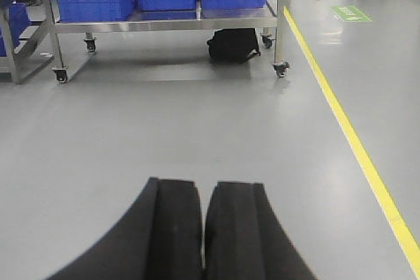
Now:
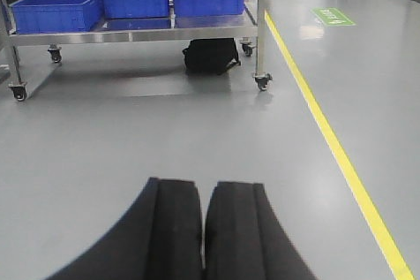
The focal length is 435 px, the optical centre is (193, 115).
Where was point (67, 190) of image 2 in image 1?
[107, 153]
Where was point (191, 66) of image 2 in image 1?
[214, 55]
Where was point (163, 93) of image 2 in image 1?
[189, 78]
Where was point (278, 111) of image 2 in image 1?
[294, 94]
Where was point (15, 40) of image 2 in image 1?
[59, 28]
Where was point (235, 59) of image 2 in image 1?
[255, 50]
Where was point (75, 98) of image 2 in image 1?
[110, 81]
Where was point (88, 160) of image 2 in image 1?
[124, 130]
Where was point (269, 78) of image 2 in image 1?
[287, 65]
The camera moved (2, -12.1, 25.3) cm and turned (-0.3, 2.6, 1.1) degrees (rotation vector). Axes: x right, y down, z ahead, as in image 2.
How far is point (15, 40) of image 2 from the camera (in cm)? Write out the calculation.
Match in image 1: (59, 28)
Lens distortion: small
Without the rotation = (59, 28) rotated by (0.3, -2.6, -1.1) degrees = (35, 27)
Disparity in x = 35 − 15 = 20 px
Pixels from centre = 35 − 193 = -158 px
Depth = (focal length × move right − pixels from centre × move ahead) ÷ disparity = (435 × 2 − (-158) × 25.3) ÷ 20 = (870 − (-3997.4)) ÷ 20 = 4867.4 ÷ 20 = 243.4 cm
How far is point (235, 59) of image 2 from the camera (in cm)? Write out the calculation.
Match in image 1: (255, 50)
Lens distortion: small
Without the rotation = (255, 50) rotated by (0.3, -2.6, -1.1) degrees = (234, 47)
Disparity in y = 47 − 59 = -12 px
Pixels from centre = 47 − 115 = -68 px
Depth = (focal length × move down − pixels from centre × move ahead) ÷ disparity = (435 × (-12.1) − (-68) × 25.3) ÷ (-12) = (-5263.5 − (-1720.4)) ÷ (-12) = -3543.1 ÷ (-12) = 295.3 cm
